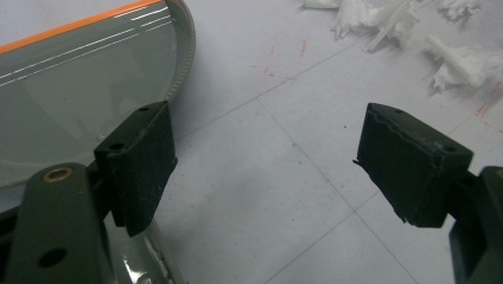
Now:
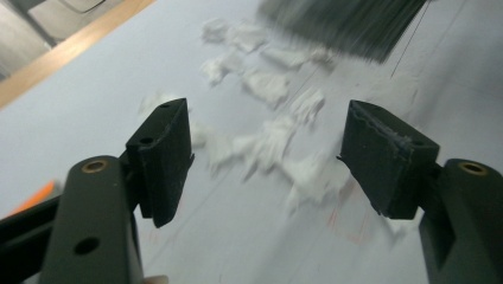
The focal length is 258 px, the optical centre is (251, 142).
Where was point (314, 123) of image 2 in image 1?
[467, 24]
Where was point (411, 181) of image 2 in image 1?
on the gripper
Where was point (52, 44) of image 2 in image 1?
out of view
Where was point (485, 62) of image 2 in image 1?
out of view
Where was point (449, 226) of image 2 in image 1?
on the gripper
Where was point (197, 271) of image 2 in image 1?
[317, 114]
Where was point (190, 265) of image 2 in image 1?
[309, 107]
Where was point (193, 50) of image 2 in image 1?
out of view
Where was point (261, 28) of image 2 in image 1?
out of view
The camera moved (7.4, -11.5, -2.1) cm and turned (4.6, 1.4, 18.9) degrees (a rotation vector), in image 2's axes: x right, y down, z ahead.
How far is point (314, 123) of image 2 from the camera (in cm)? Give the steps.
Match in image 1: (467, 24)
Lens distortion: small
With the camera's turn undone = (467, 24) rotated by (-4.6, -1.4, -18.9) degrees = (405, -8)
Disparity in y = -8 - 123 = -131 px
Pixels from centre = -8 - 142 = -150 px
Depth = (focal length * move down - pixels from centre * move ahead) / disparity = (258 * (-11.5) - (-150) * (-2.1)) / (-131) = (-2967 - 315) / (-131) = -3282 / (-131) = 25.1 cm
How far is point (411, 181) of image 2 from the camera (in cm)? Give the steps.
Match in image 1: it moves with the camera, so can't triangulate
Depth: about 7.9 cm
